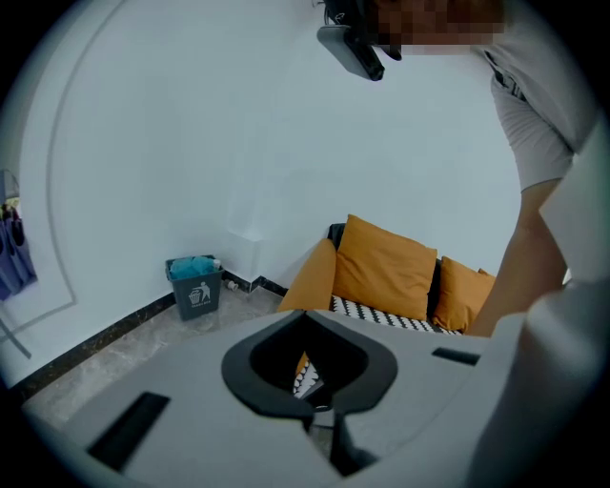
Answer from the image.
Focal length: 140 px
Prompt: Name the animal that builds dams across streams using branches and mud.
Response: The beaver

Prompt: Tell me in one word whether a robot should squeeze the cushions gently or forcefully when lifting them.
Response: Gently

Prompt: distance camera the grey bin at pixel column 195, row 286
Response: 69.0 cm

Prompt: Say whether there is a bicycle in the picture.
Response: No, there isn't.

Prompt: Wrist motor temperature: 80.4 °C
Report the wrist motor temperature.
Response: The wrist motor temperature is 80.4 °C.

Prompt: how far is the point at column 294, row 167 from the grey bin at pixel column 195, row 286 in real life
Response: 90.0 cm

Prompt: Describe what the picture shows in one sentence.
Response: A fisheye view of a room with white walls shows a sofa with orange cushions, a small bin on the floor, and part of a person at the right, with a grey and black device in the foreground.

